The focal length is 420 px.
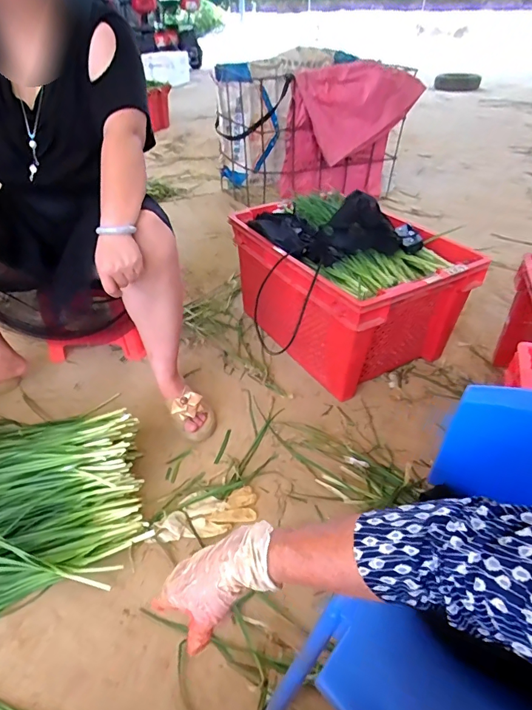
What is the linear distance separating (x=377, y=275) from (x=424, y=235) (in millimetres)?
195

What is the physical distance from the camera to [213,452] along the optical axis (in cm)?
97.7

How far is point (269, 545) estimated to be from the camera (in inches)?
15.76

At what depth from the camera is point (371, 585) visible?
0.36m

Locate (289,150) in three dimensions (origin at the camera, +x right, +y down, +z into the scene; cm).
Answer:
(10.3, -92.8, 199.4)

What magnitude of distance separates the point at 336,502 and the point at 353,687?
0.45m

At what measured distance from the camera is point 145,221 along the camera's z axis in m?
0.81

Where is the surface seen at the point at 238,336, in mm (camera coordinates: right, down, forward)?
(-90, -55, 1336)

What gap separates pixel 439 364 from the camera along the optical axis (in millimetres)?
1254

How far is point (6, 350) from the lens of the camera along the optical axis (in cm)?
106.6

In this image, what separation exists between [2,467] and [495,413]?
798 mm

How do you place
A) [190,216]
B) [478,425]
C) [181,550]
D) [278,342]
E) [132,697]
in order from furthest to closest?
[190,216] → [278,342] → [181,550] → [132,697] → [478,425]

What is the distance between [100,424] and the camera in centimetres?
82.2

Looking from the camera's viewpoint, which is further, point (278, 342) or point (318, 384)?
point (278, 342)

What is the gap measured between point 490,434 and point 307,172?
1.92 meters

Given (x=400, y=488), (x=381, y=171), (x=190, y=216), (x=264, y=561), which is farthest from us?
(x=381, y=171)

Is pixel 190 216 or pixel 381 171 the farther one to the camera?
pixel 381 171

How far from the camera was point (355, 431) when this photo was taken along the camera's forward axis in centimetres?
104.3

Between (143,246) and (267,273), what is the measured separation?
18.79 inches

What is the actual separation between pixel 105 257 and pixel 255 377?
0.57 m

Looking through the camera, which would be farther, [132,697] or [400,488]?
[400,488]

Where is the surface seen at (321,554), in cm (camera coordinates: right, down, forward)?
(5.1, 18.4, 38.2)

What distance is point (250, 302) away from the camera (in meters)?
1.39
